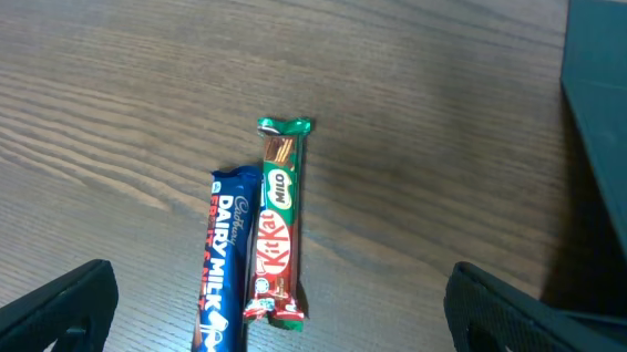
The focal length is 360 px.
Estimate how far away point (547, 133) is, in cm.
25.3
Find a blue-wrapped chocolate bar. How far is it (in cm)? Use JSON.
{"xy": [236, 184], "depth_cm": 24.9}
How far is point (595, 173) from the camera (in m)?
0.20
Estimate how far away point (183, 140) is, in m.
0.29
